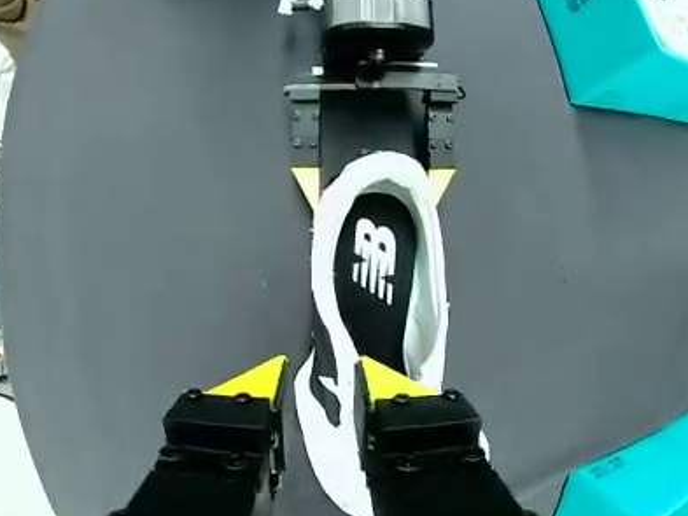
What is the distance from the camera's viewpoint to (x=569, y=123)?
0.302m

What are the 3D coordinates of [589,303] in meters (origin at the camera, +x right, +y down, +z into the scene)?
(0.243, 0.050, 0.305)

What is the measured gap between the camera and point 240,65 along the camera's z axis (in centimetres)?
29.4

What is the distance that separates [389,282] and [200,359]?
17.7 cm

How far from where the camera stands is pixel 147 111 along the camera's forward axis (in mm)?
292

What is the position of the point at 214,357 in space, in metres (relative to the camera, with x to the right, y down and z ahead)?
(-0.111, 0.089, 0.298)

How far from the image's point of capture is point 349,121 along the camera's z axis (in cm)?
29.7

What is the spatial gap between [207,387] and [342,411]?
137 millimetres

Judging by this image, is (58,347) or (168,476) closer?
(168,476)

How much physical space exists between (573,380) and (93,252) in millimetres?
488

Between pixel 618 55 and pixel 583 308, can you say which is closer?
pixel 618 55

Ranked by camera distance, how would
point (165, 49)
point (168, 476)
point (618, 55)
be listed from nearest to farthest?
1. point (168, 476)
2. point (618, 55)
3. point (165, 49)

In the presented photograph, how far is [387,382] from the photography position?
106 millimetres

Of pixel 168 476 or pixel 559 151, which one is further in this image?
pixel 559 151

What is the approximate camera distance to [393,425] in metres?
0.084

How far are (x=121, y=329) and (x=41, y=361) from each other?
13.6cm

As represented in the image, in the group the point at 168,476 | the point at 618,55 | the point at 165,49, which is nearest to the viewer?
the point at 168,476

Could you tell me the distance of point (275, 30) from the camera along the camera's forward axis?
0.963ft

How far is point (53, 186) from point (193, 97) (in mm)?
183

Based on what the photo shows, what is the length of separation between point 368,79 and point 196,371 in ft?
0.913

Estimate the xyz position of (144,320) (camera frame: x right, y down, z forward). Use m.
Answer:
(-0.180, 0.061, 0.296)

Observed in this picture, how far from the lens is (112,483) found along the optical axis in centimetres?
29.8

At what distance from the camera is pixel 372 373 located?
112 mm
